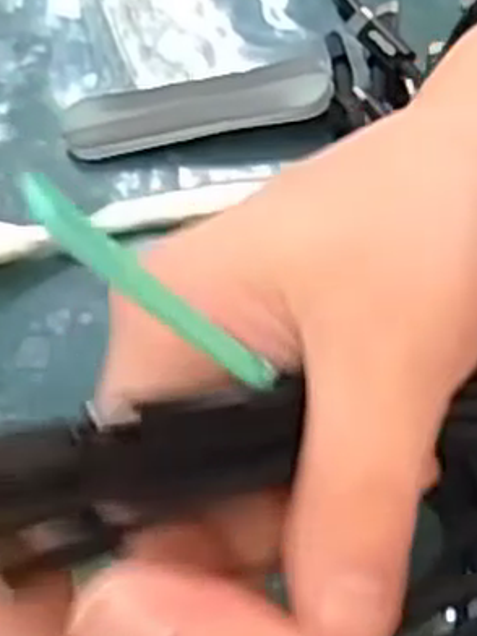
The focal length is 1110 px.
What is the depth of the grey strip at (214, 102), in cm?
34.8
